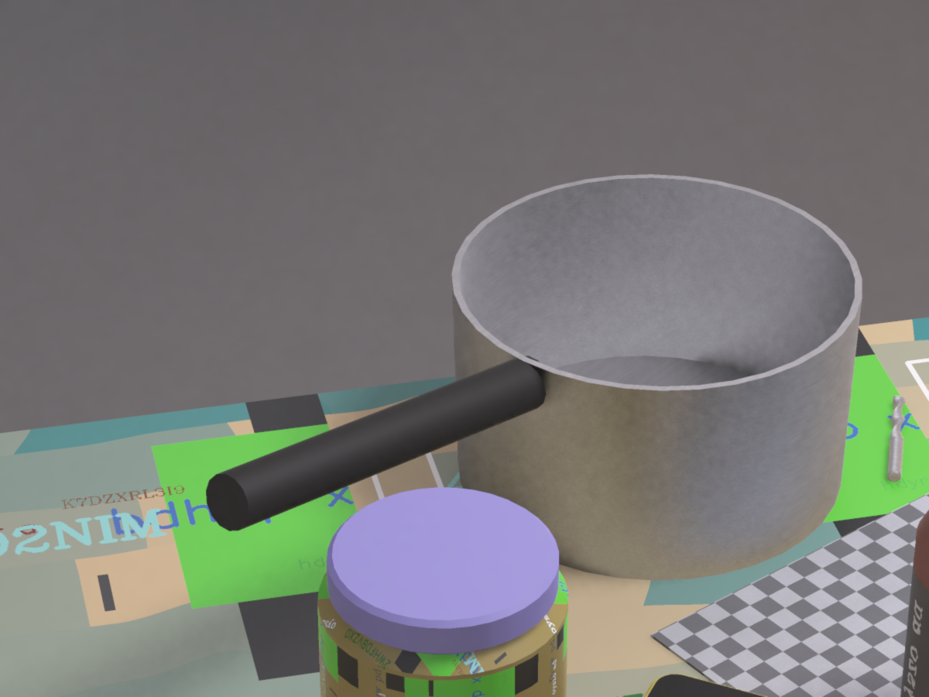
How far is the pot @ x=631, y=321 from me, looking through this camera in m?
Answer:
1.42 m from the camera.
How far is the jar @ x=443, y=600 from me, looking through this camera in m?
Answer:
1.10 m from the camera.
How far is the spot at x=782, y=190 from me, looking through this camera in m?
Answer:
3.13 m from the camera.
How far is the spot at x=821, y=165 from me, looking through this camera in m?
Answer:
3.18 m from the camera.
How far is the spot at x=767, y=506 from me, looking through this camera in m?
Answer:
1.29 m from the camera.
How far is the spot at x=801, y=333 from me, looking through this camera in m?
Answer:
1.38 m from the camera.
